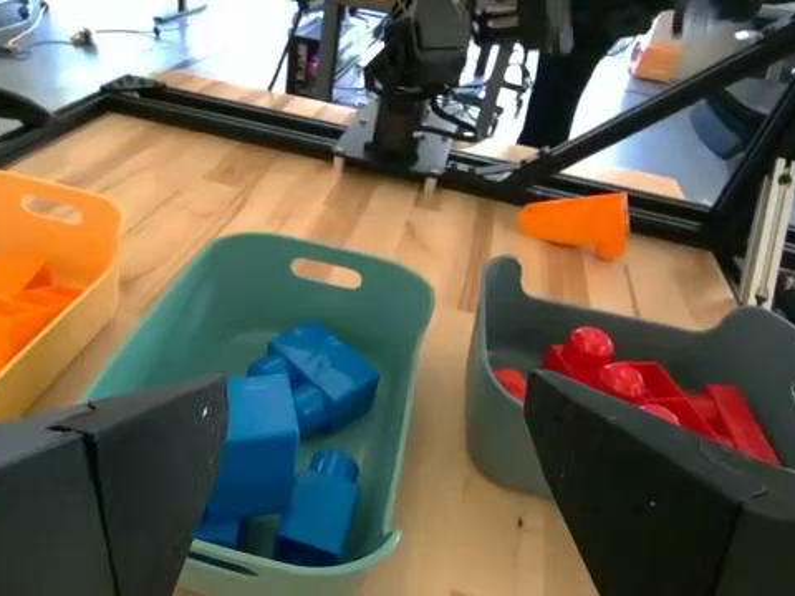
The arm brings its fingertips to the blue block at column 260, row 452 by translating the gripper 1.5 inches to the left, 3.0 inches down and 3.4 inches forward.
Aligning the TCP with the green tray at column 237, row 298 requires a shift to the left.
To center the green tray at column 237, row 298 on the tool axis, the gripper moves 2.8 inches to the left and 2.5 inches down.
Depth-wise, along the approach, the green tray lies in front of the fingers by 9.4 inches.
